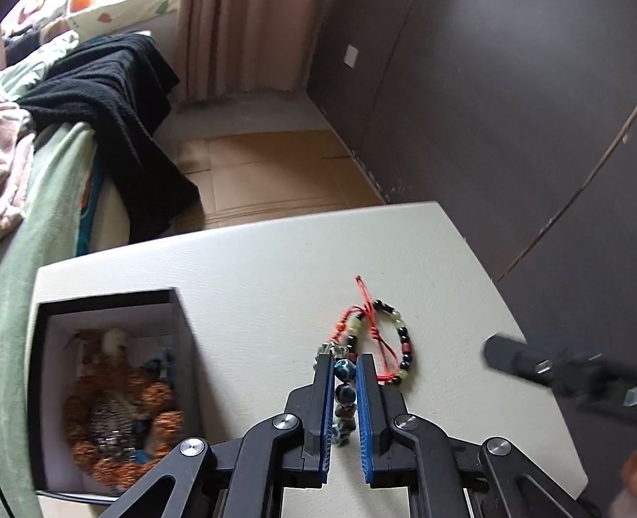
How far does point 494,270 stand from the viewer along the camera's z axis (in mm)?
618

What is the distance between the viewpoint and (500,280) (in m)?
0.604

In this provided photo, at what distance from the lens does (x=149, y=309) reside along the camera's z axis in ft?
0.502

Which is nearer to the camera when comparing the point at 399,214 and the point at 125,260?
the point at 125,260

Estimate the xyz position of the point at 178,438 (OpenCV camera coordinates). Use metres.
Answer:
(-0.074, 0.089, 0.122)

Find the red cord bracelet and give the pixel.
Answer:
(365,332)

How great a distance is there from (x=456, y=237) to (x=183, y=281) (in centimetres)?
26.5

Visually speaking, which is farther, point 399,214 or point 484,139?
point 484,139

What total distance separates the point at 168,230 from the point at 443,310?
0.781 metres

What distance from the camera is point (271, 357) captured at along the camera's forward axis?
0.636ft

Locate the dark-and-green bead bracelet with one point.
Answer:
(405, 344)

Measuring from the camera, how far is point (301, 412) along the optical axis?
0.280 feet

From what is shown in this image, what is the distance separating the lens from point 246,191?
93.4 cm

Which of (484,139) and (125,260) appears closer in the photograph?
(125,260)

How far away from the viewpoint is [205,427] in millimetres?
156

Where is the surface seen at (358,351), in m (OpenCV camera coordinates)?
(0.028, 0.065, 0.206)

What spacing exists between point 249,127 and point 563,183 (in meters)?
1.157

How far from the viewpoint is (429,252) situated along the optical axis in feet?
0.904

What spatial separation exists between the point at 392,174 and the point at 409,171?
0.092m

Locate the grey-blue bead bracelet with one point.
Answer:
(344, 388)

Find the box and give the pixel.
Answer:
(110,395)
